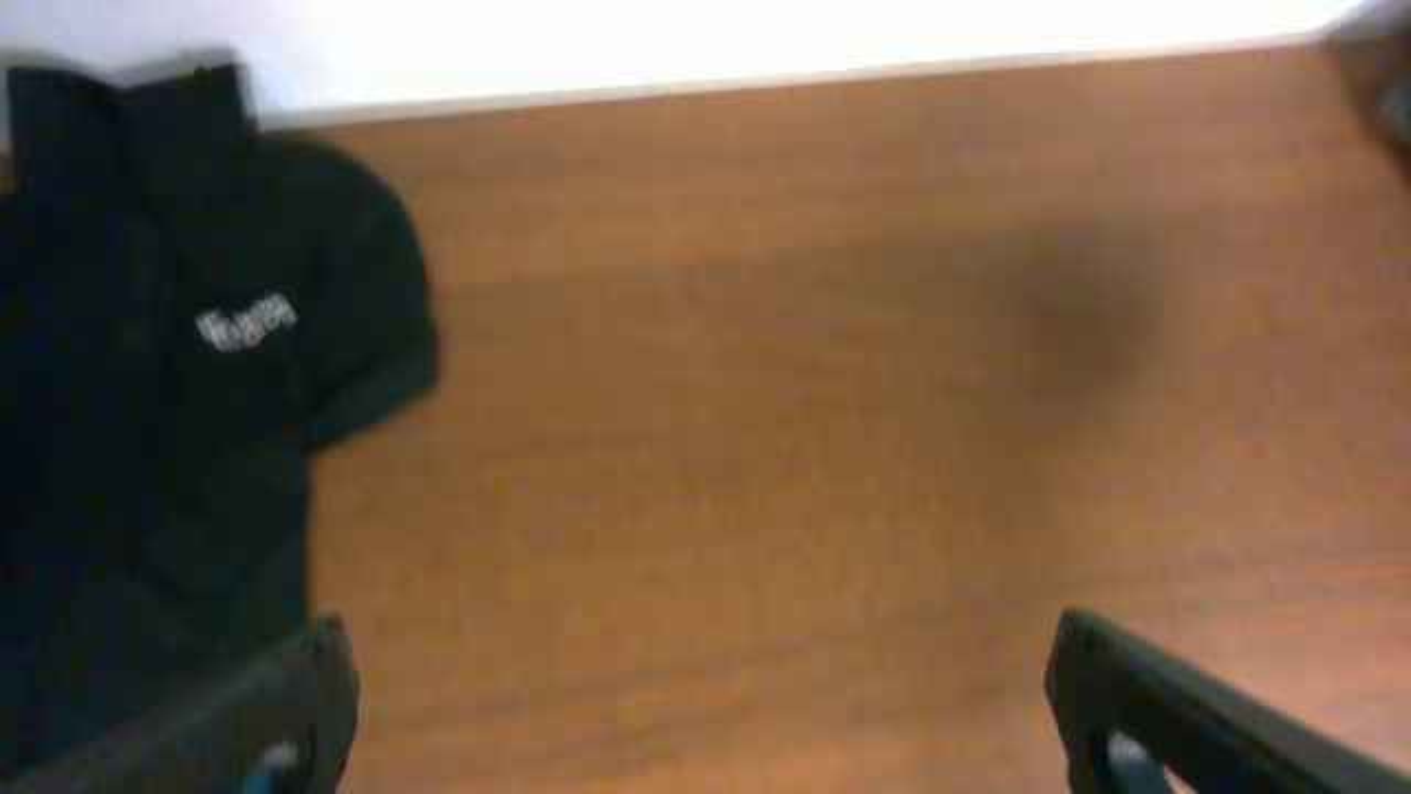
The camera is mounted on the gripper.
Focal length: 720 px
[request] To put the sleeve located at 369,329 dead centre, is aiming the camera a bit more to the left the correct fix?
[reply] Yes.
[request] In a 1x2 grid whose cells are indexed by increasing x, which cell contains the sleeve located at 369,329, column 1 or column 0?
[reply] Column 0.
